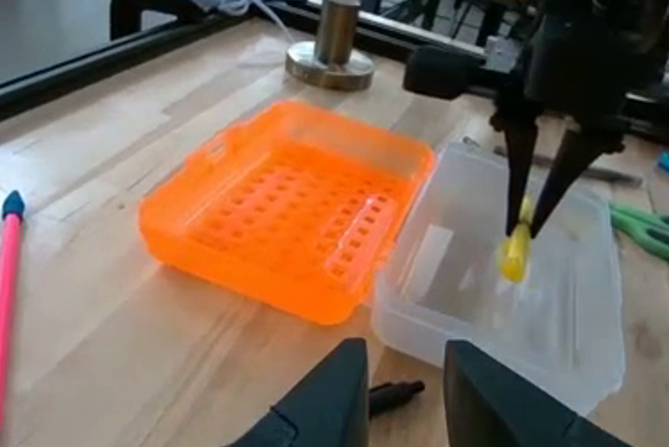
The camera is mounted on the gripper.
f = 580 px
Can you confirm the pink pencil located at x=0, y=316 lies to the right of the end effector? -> no
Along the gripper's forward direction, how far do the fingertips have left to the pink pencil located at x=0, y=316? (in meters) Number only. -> 0.148
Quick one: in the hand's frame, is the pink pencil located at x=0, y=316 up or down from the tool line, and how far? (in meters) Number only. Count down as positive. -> 0.057
